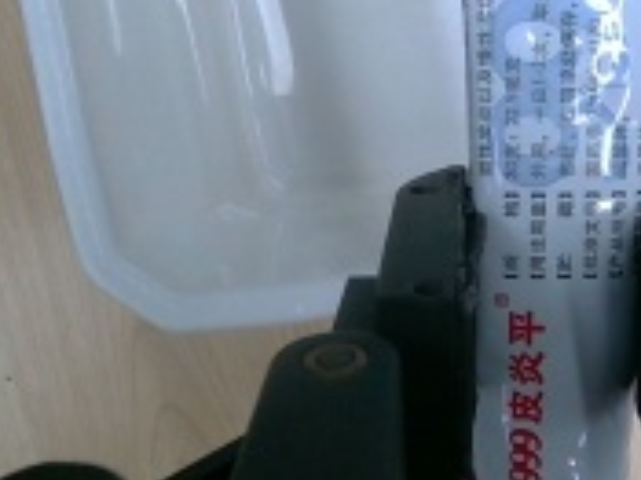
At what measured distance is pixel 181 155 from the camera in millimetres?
279

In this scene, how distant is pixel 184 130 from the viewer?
0.277m

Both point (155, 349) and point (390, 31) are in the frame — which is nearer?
point (390, 31)

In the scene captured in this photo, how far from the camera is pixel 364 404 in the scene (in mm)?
68

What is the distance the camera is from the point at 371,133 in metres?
0.272

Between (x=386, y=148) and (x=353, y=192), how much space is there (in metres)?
0.019

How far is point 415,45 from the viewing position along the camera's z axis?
26.5 centimetres

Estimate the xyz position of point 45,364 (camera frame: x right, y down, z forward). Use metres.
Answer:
(-0.090, 0.041, 0.294)

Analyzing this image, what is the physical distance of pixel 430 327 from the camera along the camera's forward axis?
7.6 cm

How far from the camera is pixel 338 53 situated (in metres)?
0.268

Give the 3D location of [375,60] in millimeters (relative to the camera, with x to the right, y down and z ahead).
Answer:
(19, -60, 268)

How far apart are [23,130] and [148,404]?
101mm

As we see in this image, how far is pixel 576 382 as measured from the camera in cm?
9.2

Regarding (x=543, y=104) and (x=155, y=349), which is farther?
(x=155, y=349)

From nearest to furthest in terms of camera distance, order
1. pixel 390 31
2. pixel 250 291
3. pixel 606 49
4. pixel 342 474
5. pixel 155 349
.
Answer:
pixel 342 474 < pixel 606 49 < pixel 250 291 < pixel 390 31 < pixel 155 349

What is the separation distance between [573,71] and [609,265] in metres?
0.023

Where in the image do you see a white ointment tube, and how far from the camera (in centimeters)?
(551, 86), 8.4 centimeters

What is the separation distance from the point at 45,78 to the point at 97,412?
173 millimetres
